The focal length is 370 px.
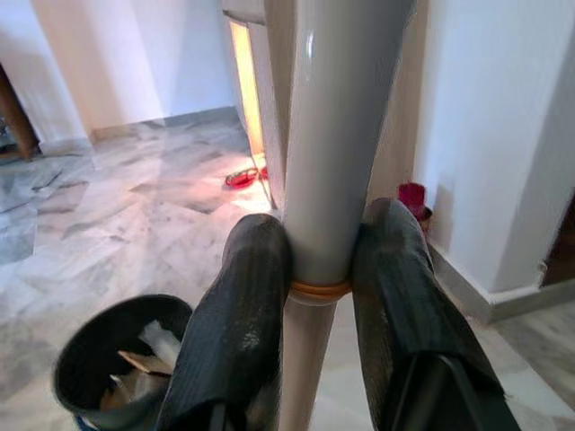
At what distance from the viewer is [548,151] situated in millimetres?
772

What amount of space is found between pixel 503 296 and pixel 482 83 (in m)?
0.552

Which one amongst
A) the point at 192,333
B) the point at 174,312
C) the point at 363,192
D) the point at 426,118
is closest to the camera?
the point at 192,333

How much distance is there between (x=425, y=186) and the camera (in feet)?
3.889

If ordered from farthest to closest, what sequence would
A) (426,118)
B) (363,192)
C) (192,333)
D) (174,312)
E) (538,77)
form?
(426,118), (174,312), (538,77), (363,192), (192,333)

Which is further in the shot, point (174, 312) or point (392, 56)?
point (174, 312)

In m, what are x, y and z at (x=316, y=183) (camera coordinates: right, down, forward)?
(0.006, -0.007, 0.083)

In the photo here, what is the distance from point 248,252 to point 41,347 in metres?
1.366

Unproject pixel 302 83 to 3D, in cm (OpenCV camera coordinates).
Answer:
(0.2, -2.6, 7.2)

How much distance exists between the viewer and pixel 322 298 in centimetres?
9.6

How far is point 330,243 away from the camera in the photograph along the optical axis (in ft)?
0.289

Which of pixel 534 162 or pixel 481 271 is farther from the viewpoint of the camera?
pixel 481 271

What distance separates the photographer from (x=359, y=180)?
82 mm

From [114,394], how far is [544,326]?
3.665 ft

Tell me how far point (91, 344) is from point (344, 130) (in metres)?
0.947

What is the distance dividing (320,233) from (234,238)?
23mm

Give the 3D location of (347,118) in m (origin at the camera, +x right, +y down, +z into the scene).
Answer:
(0.011, -0.019, 0.072)

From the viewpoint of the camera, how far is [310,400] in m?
0.150

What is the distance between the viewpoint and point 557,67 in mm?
696

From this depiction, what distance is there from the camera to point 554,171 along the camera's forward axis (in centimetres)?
80.0

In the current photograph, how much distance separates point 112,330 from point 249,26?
105.5 centimetres

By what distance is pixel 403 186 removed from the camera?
3.568ft

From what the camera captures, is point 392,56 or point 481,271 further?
point 481,271
